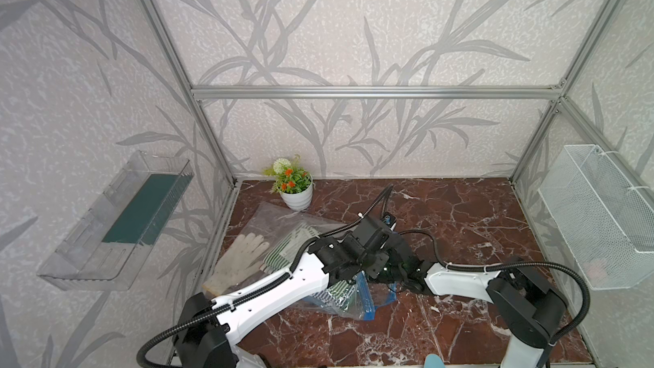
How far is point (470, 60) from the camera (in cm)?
91.2
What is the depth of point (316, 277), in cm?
50.0
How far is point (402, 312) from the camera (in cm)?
88.7
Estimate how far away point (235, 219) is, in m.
1.109
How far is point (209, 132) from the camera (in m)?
1.054
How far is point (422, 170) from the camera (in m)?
1.249
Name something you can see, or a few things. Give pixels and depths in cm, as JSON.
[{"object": "white pot with plant", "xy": [293, 183], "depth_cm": 100.4}, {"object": "white work glove", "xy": [246, 248], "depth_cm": 101.6}]
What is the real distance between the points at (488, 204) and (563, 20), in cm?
60.8
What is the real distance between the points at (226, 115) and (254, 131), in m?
0.105
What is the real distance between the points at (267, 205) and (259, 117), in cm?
32.1
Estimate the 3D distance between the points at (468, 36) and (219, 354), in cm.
96.5
